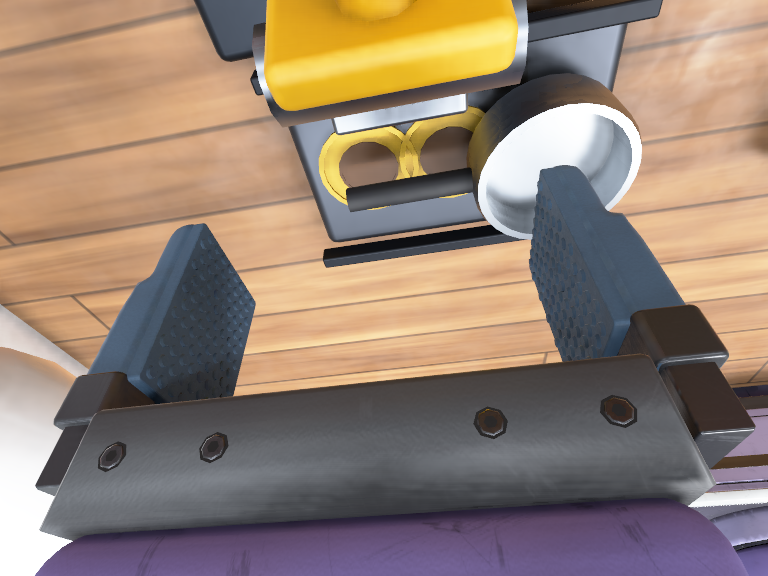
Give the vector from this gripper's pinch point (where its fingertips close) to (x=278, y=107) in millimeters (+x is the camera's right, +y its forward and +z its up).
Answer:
(-31, 2, 44)

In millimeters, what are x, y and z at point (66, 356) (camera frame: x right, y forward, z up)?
(-440, 578, -95)

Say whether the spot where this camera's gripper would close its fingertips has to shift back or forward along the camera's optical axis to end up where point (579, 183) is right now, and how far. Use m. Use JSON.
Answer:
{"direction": "back", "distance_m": 0.028}

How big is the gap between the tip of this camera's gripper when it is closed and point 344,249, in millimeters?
263

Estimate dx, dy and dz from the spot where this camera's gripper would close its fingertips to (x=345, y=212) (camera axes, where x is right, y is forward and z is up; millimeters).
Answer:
(-32, 239, 54)

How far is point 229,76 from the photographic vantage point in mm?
311

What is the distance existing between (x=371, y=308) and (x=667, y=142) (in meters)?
0.339

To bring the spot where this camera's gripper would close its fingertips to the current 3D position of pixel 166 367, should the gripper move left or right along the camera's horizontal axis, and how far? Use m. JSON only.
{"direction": "left", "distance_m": 0.048}

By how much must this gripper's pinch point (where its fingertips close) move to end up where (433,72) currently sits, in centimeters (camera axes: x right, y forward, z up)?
(1.6, -1.6, 4.6)

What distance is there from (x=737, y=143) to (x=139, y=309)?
0.464 meters

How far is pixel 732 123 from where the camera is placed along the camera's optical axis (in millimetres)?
346

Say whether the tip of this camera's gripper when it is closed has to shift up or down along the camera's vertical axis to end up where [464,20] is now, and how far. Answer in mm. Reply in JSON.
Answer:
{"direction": "up", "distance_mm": 55}

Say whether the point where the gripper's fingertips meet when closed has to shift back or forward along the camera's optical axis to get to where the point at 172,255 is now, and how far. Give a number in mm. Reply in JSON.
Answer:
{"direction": "back", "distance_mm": 18}

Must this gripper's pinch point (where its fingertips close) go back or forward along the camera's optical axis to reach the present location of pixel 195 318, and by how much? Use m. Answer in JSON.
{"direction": "back", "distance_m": 0.021}

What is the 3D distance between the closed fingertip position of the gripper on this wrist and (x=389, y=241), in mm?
258

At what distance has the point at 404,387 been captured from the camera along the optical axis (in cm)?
6.7

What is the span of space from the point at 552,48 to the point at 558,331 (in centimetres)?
24.2

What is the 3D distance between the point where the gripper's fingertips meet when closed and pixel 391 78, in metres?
0.047

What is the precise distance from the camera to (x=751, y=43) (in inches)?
11.84

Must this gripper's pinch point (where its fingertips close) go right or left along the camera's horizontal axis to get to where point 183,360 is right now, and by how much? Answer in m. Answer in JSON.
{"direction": "left", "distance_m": 0.047}
